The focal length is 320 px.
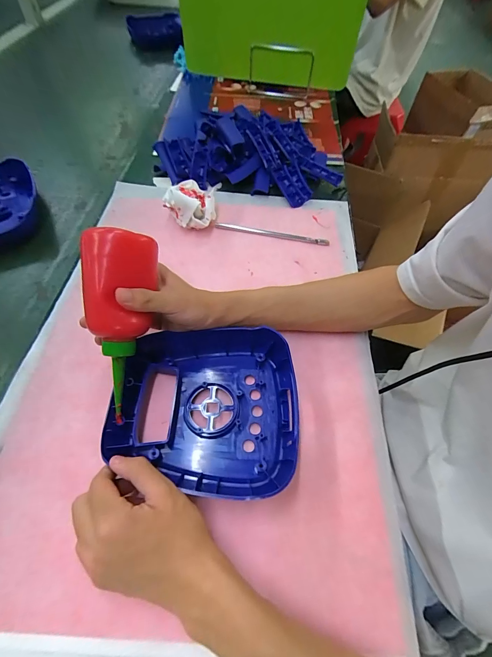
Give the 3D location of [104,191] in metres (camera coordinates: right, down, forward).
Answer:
(-0.251, -0.243, 0.563)

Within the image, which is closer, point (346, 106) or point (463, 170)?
point (463, 170)

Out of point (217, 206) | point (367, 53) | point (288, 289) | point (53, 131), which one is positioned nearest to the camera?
point (288, 289)

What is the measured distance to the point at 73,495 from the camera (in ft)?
0.955

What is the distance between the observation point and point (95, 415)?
33.0cm

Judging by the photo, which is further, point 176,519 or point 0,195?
point 0,195

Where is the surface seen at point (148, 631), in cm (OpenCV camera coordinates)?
(-7.5, 23.1, 24.2)

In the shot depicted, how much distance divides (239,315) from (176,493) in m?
0.185

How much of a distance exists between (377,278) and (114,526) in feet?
1.150

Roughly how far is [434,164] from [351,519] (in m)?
1.170

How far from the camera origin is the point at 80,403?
1.109ft

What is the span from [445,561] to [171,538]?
269mm

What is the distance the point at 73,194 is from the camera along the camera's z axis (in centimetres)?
53.7

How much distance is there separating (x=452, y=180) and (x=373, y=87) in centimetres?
49.4

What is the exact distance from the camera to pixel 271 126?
59.6 centimetres

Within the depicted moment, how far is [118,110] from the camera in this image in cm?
67.3

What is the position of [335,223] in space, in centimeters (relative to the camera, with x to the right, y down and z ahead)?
(14.8, -17.4, 52.5)

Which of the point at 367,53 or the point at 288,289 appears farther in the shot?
the point at 367,53

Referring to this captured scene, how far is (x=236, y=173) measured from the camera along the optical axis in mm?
548

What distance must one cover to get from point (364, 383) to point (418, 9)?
4.848ft

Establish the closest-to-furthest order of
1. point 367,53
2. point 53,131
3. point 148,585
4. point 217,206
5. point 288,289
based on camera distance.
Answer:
point 148,585 < point 288,289 < point 217,206 < point 53,131 < point 367,53

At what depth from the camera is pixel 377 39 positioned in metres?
1.169

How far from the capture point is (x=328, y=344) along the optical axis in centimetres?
39.0
